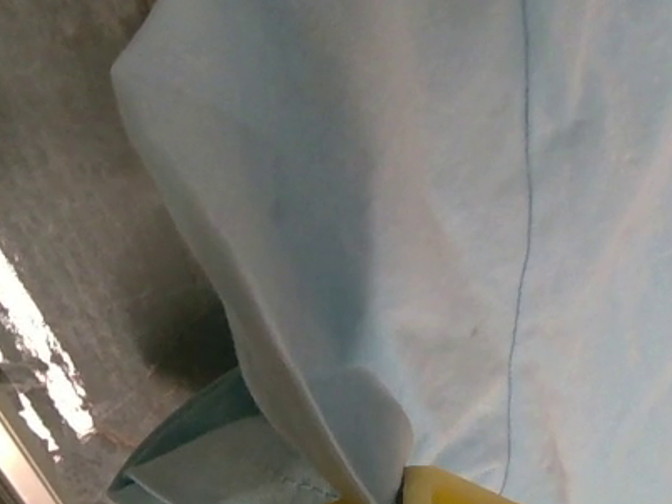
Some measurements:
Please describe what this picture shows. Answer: A close view of pale blue fabric with a dark stitched line lies against a grey, partly shiny surface, with a yellow object at the bottom edge.
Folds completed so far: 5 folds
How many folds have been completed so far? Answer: 5 folds
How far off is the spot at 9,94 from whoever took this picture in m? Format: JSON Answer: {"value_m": 0.123}
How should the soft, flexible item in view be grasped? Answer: Pinch a folded edge gently
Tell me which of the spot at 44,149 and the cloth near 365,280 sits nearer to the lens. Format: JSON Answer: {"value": "spot at 44,149"}
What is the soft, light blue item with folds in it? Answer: A piece of cloth
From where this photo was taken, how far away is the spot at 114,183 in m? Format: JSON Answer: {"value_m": 0.137}
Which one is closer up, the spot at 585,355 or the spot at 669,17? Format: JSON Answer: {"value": "spot at 669,17"}
